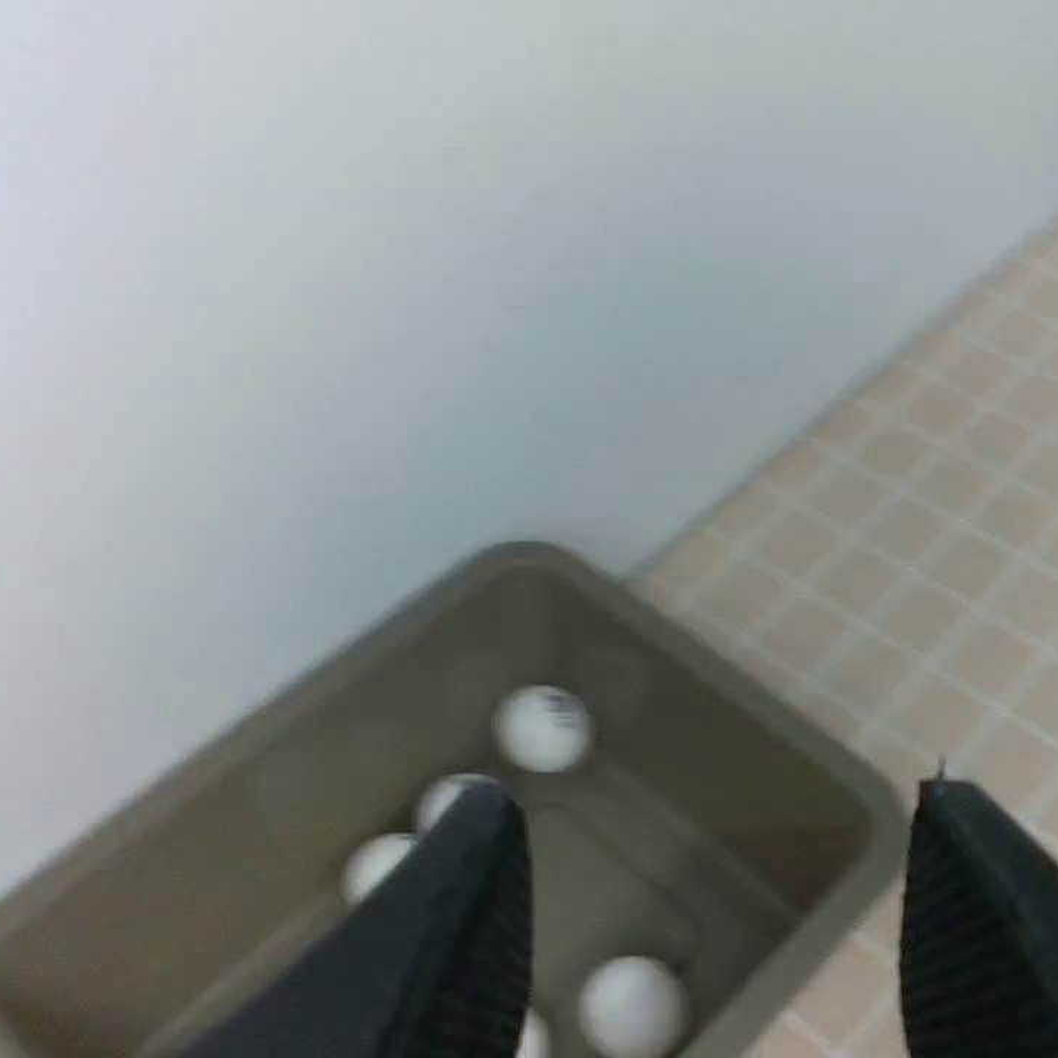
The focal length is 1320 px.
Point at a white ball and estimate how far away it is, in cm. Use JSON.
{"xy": [634, 1001], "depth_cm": 52.3}
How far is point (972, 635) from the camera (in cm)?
67.8
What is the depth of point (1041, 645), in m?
0.674
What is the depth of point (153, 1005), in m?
0.536
